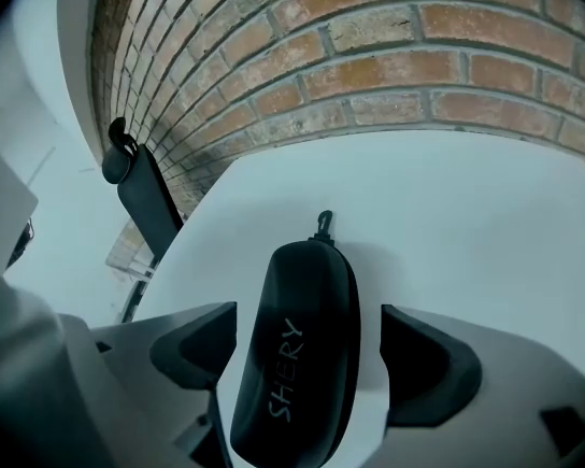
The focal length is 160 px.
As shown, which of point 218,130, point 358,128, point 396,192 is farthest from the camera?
point 218,130

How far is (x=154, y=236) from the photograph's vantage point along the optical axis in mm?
595

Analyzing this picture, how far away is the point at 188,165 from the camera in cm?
60.2

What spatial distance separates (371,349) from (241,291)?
144 millimetres

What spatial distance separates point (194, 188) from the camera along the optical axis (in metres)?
0.802

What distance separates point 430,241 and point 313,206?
0.136 metres

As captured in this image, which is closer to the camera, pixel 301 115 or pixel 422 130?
pixel 422 130

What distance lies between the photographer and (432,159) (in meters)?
0.156

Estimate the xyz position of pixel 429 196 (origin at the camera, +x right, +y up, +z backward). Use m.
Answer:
(0.145, 0.040, -0.138)

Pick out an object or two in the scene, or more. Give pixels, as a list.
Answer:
- case [296, 357]

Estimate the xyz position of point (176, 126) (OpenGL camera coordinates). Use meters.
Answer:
(-0.383, 0.346, -0.415)

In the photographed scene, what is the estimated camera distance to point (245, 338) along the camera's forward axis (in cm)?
14.8

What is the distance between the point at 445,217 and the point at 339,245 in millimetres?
111

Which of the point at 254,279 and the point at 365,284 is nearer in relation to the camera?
the point at 365,284

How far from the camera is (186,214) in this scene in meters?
1.424

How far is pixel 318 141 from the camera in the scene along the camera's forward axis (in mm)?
290

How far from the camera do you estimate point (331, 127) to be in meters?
0.261

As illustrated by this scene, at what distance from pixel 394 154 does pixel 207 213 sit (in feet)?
1.184
